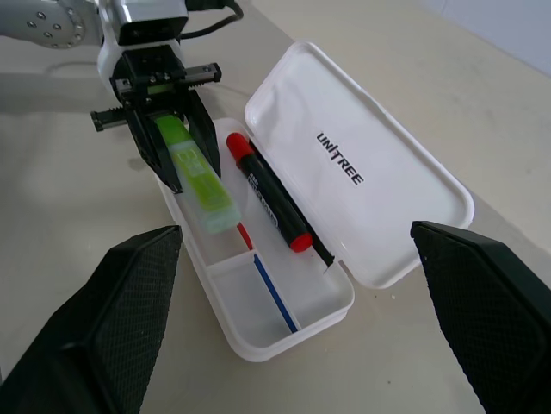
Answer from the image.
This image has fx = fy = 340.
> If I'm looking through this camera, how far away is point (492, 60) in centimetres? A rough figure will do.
56 cm
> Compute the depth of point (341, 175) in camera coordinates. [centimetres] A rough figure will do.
25 cm
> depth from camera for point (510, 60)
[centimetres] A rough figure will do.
57 cm
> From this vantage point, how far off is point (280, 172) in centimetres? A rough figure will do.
29 cm
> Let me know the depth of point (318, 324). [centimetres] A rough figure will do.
21 cm
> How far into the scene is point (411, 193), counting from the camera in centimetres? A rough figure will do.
22 cm
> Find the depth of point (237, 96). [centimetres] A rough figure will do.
37 cm
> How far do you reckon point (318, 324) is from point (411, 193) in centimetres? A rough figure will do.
10 cm
